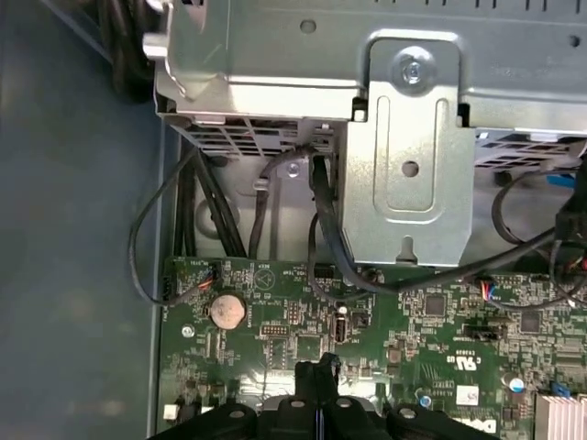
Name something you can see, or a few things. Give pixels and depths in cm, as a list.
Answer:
- drive cage [413,164]: 13.6 cm

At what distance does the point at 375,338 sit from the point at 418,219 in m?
0.109

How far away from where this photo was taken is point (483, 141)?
157 millimetres

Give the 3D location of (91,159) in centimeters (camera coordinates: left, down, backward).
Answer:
(7.6, -2.5, -13.7)

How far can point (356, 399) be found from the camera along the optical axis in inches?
4.42

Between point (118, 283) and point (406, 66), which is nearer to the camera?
point (406, 66)

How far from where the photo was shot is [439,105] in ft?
0.441

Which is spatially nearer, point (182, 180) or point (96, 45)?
point (96, 45)

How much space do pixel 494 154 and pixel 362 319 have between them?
11.6 cm

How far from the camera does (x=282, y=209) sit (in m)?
0.232

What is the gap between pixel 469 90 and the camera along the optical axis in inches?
5.34

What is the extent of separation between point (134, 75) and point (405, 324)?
0.630ft

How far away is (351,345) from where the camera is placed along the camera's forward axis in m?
0.217

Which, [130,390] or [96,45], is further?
[130,390]

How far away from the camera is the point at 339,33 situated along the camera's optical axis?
0.446 feet

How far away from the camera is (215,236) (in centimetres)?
23.4

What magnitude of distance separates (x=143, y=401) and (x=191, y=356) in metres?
0.034

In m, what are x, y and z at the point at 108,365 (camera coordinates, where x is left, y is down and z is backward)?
(0.081, 0.062, -0.159)
